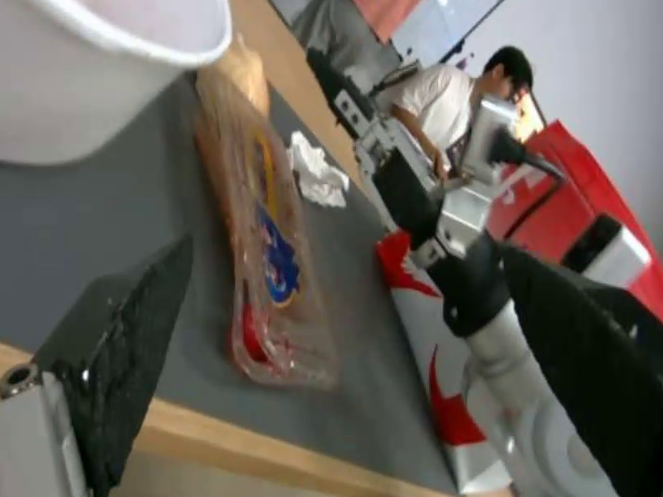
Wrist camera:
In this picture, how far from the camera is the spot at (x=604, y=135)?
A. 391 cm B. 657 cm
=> A. 391 cm
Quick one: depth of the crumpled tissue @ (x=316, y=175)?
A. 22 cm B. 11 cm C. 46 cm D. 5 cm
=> C. 46 cm
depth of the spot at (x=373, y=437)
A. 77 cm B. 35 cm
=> B. 35 cm
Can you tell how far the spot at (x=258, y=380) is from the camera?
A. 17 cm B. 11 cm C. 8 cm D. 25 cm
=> D. 25 cm
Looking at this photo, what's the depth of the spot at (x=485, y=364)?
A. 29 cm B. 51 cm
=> A. 29 cm
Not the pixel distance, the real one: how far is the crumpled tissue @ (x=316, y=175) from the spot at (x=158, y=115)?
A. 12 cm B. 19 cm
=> B. 19 cm
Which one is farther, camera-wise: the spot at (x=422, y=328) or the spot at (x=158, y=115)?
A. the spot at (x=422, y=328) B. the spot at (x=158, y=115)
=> A. the spot at (x=422, y=328)
